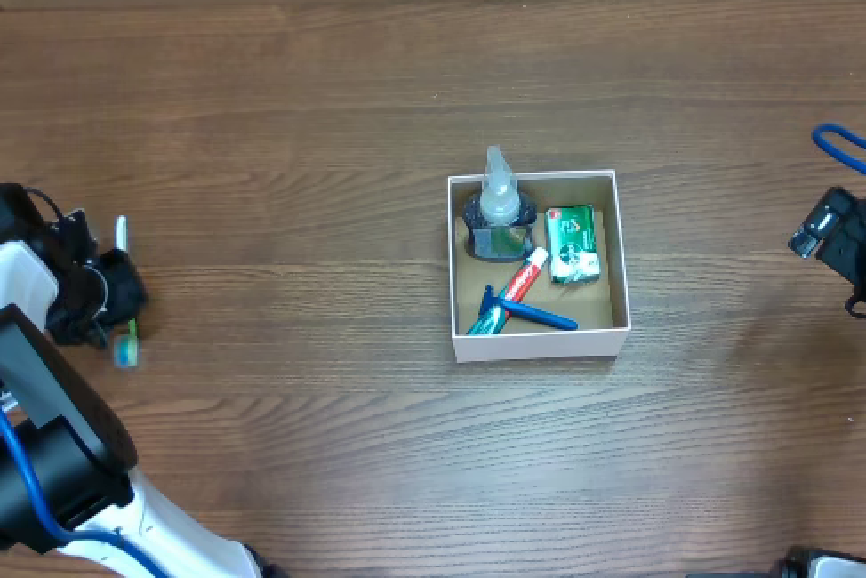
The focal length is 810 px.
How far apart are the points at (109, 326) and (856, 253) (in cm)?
72.9
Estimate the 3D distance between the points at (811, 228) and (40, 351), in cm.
60.9
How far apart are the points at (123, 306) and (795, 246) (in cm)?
66.3
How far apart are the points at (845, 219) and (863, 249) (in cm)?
3.2
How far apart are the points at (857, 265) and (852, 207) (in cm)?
5.2
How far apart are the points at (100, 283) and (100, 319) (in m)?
0.044
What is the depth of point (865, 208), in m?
0.702
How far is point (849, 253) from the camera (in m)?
0.702
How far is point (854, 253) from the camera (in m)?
0.702
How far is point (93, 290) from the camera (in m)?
0.786
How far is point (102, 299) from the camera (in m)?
0.805
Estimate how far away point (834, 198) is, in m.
0.723
